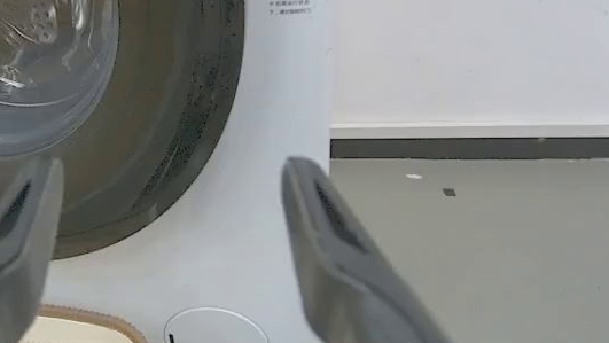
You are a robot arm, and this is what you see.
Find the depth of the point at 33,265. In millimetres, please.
82 millimetres or so.
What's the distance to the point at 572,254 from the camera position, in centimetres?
Close to 90.0 centimetres.
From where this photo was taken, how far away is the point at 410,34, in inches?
38.0 inches, roughly.
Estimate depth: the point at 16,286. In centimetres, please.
I'd estimate 7.7 centimetres.
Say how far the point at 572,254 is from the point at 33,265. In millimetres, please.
Estimated: 920 millimetres.
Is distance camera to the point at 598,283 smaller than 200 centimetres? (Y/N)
Y.
